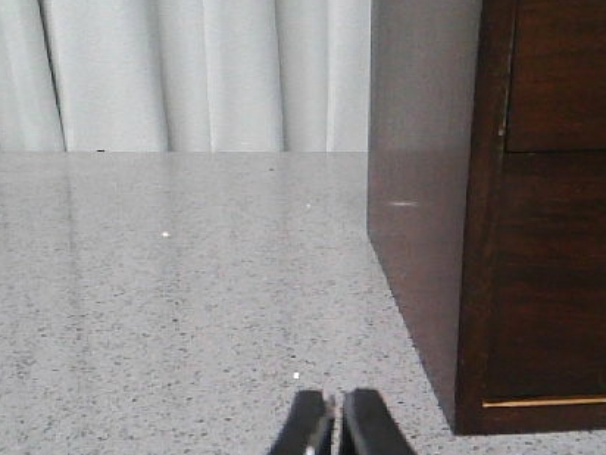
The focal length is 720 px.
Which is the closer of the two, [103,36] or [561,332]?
[561,332]

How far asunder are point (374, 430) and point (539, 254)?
18.6 centimetres

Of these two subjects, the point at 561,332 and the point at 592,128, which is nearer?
the point at 592,128

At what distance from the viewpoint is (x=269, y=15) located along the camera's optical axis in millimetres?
717

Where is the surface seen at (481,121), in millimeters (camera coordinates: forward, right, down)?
(248, 62, -37)

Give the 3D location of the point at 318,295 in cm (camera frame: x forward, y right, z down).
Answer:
(42.0, 0.9, 3.9)

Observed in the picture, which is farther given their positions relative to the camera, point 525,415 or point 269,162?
point 269,162

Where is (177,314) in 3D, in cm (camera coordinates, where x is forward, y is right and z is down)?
(39.9, -6.8, 4.7)

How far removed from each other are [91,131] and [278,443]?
709mm

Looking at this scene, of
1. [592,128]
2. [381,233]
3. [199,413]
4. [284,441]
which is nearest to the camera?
[284,441]

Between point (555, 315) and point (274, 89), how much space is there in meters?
0.514

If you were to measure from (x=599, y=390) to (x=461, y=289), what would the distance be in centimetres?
7.4

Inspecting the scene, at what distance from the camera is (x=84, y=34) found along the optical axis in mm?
721

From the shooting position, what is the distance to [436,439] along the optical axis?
28.7 centimetres

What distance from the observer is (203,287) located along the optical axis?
1.418 ft

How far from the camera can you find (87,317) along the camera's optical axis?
1.308 feet

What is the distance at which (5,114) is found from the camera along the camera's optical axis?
2.486 ft

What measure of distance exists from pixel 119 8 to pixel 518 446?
0.584m

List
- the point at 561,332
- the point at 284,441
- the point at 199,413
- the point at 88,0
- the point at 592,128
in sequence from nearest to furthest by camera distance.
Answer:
the point at 284,441, the point at 592,128, the point at 561,332, the point at 199,413, the point at 88,0

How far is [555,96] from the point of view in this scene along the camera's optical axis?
24.6 centimetres

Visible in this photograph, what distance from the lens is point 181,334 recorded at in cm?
37.6

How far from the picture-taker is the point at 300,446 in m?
0.091

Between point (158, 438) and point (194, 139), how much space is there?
50.6cm
